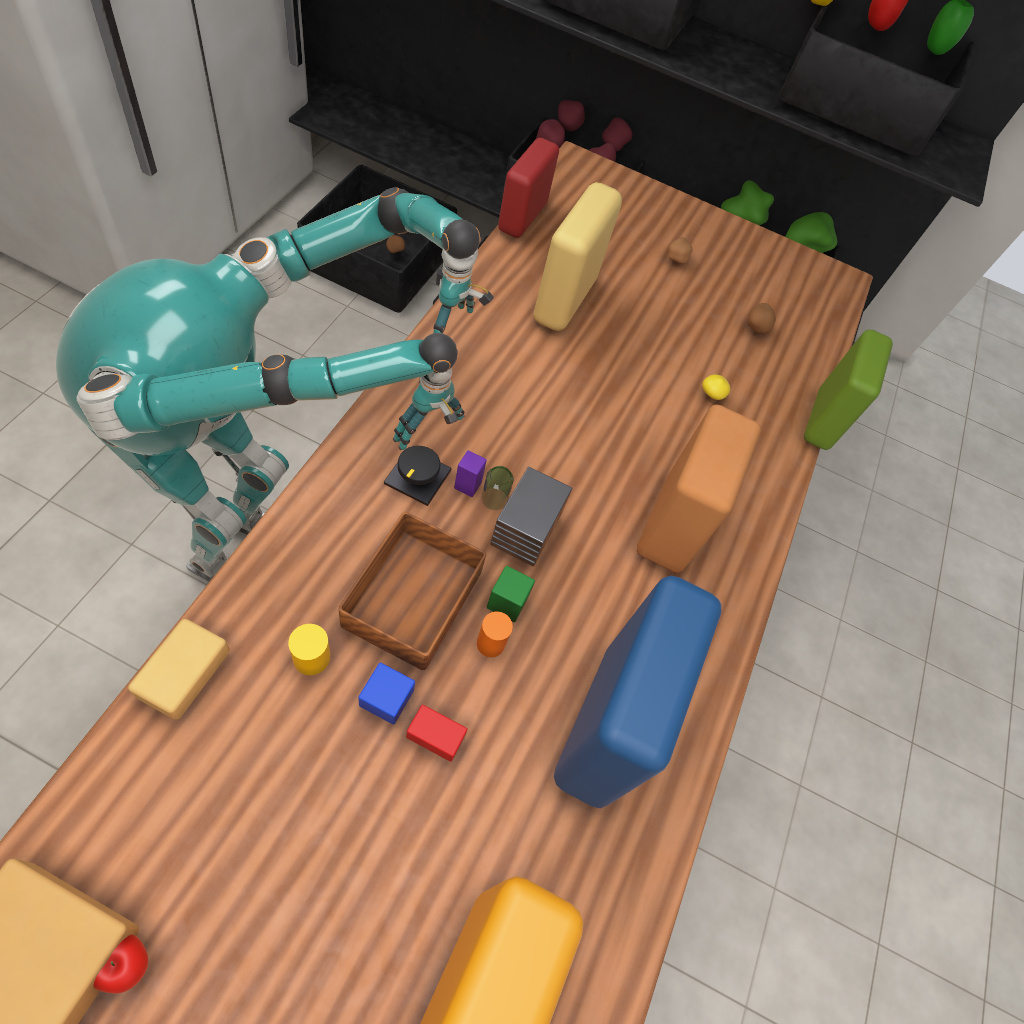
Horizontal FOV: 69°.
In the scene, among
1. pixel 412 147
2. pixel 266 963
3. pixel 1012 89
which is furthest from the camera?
pixel 412 147

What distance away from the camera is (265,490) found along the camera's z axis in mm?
2123

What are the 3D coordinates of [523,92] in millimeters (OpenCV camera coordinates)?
(45, -1652, 2930)

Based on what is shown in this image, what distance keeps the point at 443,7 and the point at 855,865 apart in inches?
129.64

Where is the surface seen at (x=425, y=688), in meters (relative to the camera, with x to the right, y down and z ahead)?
(-0.172, 0.351, 1.479)

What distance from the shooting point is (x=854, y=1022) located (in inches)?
79.97

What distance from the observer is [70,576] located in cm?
231.2

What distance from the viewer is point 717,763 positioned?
1.50 metres

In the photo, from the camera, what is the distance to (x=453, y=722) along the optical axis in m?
1.40

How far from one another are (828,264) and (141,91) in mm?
2225

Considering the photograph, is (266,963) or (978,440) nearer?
(266,963)

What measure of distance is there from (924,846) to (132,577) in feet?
8.56

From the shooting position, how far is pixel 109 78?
7.193 feet

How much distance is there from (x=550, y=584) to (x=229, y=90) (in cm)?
225.3

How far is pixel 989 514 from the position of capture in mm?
3035

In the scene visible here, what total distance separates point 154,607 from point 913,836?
2.46 meters

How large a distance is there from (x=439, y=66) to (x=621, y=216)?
1272 mm

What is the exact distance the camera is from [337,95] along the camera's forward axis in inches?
125.52

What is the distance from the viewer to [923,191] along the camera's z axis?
2.57 metres

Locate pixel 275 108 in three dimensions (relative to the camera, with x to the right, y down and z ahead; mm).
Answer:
(-939, -1602, 2954)

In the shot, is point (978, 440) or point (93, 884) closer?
point (93, 884)

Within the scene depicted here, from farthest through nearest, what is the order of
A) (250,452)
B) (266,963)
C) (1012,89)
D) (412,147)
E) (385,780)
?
1. (412,147)
2. (1012,89)
3. (250,452)
4. (385,780)
5. (266,963)

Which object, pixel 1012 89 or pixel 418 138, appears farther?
pixel 418 138
